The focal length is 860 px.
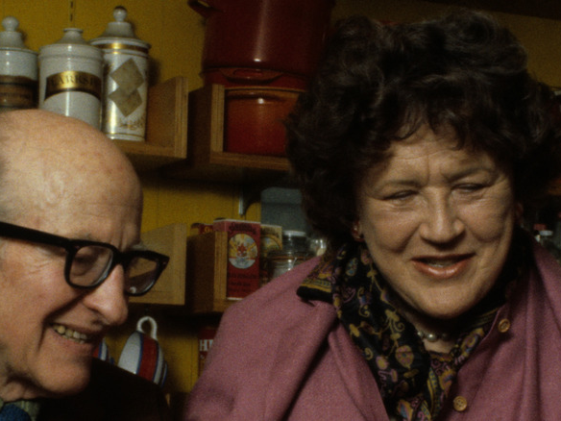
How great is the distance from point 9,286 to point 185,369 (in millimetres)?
1479

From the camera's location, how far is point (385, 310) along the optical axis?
1.37 meters

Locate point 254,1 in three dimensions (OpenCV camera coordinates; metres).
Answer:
(-0.07, -0.53, 2.16)

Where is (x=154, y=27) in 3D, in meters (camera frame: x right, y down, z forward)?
(-0.36, -0.53, 2.46)

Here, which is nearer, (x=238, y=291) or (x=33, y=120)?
(x=33, y=120)

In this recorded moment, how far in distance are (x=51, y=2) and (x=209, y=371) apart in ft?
4.47

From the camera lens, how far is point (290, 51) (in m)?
2.17

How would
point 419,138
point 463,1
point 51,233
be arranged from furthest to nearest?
point 463,1 → point 419,138 → point 51,233

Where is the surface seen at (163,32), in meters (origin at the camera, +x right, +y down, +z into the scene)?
(-0.34, -0.52, 2.47)

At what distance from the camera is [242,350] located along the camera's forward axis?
1385 millimetres

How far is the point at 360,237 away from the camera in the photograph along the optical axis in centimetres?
145

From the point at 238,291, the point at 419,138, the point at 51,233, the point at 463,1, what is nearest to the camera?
the point at 51,233

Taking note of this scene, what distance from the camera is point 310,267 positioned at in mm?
1541

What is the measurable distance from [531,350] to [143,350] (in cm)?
108

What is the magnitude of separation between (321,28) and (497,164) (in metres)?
1.06

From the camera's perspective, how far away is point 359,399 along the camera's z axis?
1289 mm

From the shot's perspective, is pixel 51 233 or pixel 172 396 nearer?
pixel 51 233

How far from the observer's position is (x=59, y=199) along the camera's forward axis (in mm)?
1019

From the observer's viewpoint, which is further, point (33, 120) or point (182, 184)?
point (182, 184)

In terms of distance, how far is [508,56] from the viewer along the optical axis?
4.29ft

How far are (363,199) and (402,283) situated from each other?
149 mm

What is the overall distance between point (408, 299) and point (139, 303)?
107 cm

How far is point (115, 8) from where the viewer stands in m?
2.25
